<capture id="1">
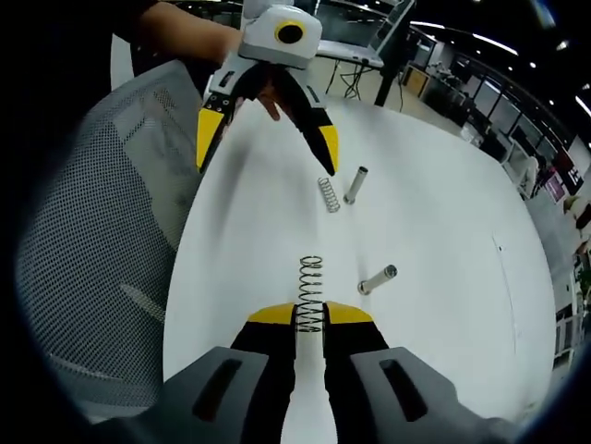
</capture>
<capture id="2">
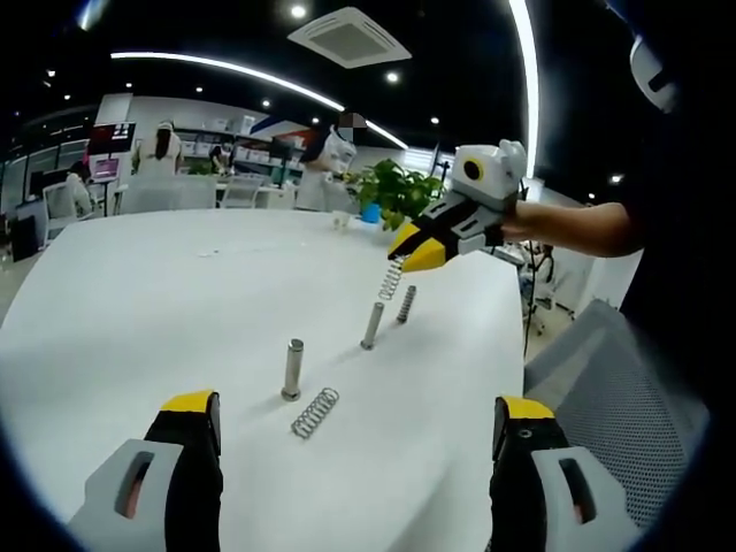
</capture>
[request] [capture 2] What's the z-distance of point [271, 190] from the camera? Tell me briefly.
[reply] Along the camera's viewing axis, point [271, 190] is 108.3in out.
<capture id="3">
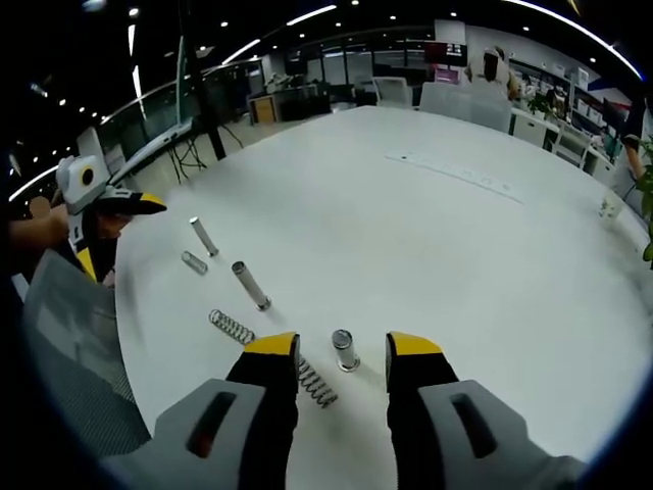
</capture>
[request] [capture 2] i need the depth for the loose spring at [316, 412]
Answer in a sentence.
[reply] Measured from the camera, the loose spring at [316, 412] is 7.0in away.
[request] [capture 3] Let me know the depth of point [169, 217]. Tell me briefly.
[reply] Measured from the camera, point [169, 217] is 14.2in away.
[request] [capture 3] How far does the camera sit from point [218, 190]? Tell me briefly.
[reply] The depth at point [218, 190] is 16.0in.
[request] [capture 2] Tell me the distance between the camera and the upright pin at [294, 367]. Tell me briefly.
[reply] The upright pin at [294, 367] sits 6.8in from the camera.
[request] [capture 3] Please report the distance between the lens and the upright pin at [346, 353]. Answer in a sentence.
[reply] The estimated depth of the upright pin at [346, 353] from the camera is 4.5in.
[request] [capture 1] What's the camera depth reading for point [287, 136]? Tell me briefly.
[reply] From the lens, point [287, 136] is about 13.0in away.
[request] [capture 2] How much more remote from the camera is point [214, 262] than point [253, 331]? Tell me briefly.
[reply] Depth-wise, point [214, 262] exceeds point [253, 331] by 5.5in.
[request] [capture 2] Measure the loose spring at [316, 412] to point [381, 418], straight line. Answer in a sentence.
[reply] Measured point to point, the loose spring at [316, 412] and point [381, 418] are 2.2in apart.
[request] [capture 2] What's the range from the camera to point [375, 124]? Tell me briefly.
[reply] Measured from the camera, point [375, 124] is 169.4in away.
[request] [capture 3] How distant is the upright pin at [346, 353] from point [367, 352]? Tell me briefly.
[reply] Straight-line distance, point [367, 352] to the upright pin at [346, 353]: 1.8in.
